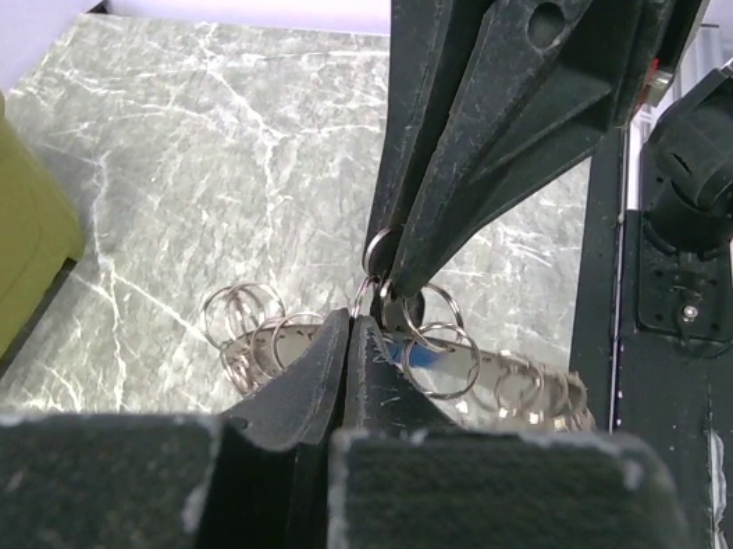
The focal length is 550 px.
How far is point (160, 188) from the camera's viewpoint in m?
0.56

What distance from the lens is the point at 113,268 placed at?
518mm

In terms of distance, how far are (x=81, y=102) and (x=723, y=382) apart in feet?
2.37

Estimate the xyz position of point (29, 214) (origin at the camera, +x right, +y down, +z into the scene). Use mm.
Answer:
(-279, -50, 451)

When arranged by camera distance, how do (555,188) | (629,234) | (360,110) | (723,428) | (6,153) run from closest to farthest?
(723,428)
(6,153)
(629,234)
(555,188)
(360,110)

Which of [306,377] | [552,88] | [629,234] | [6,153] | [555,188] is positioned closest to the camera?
[306,377]

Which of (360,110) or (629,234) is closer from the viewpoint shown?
(629,234)

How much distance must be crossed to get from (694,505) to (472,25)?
1.199 feet

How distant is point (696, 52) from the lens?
573mm

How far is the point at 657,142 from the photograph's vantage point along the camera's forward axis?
373mm

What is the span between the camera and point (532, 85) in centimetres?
11.2

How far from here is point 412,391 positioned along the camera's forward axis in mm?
92

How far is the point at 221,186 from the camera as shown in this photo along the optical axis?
0.56m

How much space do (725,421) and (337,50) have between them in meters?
0.54

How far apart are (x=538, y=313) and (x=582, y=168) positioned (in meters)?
0.16

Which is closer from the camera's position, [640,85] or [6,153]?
[640,85]

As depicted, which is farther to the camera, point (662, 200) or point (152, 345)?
point (152, 345)

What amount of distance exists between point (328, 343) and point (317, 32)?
2.097ft

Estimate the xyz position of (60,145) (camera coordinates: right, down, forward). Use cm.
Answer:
(-35.0, -14.8, 62.0)

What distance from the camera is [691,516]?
1.153 feet

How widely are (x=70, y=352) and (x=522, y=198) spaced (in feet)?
1.48

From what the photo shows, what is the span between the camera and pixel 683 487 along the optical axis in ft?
1.18

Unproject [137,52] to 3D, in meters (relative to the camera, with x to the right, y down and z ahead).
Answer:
(-0.296, -0.287, 0.696)
